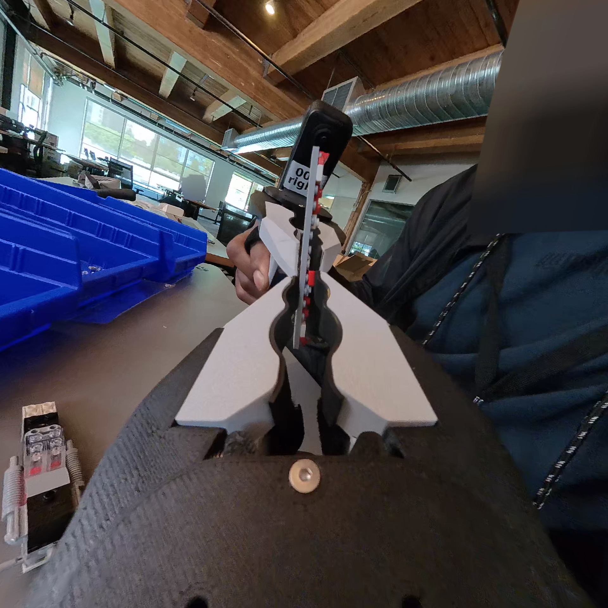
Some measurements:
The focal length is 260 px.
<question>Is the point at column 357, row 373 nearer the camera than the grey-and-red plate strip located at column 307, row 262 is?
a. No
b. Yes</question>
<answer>b</answer>
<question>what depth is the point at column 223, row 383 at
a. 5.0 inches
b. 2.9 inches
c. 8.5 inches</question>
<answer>b</answer>
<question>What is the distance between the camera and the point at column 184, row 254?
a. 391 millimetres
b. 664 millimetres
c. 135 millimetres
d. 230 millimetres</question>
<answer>b</answer>
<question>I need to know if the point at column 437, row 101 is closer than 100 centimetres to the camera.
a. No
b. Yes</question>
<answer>a</answer>
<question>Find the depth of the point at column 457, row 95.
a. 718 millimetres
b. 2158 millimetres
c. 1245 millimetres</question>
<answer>b</answer>
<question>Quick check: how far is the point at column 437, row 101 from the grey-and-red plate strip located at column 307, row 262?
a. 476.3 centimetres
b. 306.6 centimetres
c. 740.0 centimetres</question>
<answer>b</answer>
